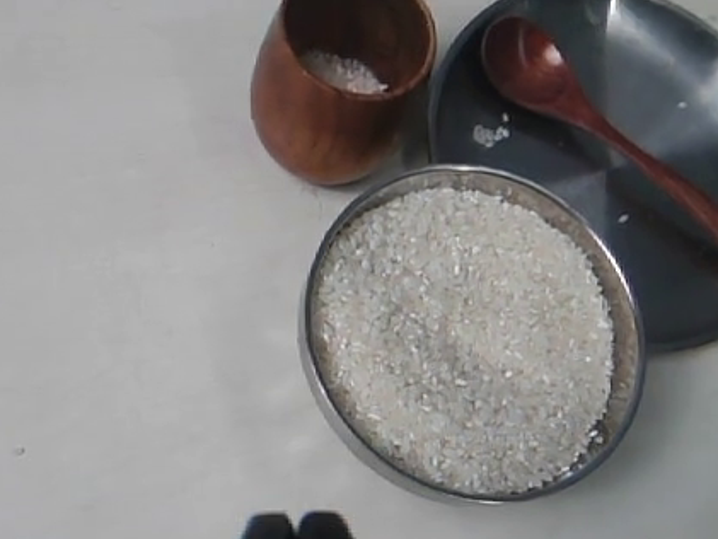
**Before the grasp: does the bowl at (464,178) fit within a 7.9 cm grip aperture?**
no

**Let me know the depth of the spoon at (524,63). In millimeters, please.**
approximately 430 mm

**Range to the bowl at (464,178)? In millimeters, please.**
approximately 351 mm

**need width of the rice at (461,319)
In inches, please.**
approximately 5 in

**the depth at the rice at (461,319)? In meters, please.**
approximately 0.34 m

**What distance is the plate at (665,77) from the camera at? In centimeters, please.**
approximately 45 cm

